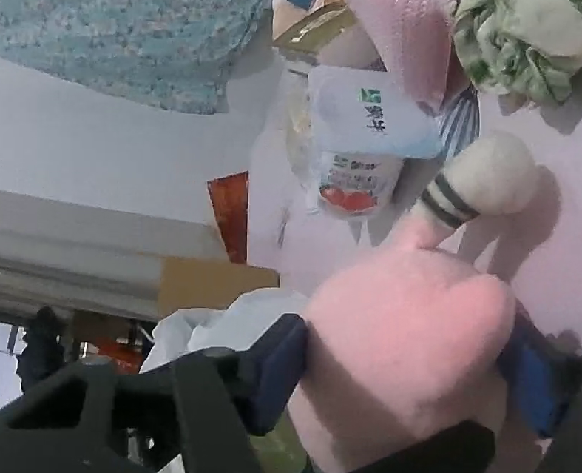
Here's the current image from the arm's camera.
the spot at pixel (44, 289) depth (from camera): 191.2 cm.
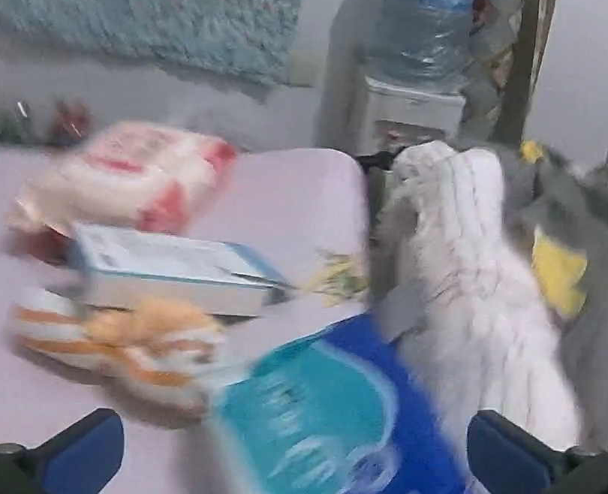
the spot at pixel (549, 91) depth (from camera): 151.7 cm.
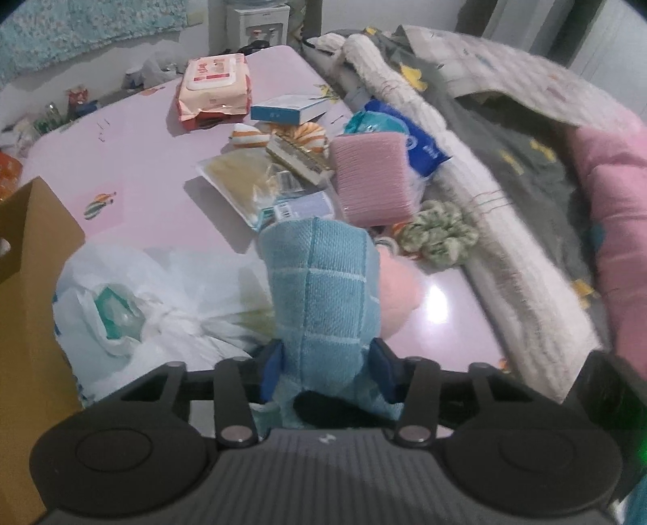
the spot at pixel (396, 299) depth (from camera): 24.3 cm.
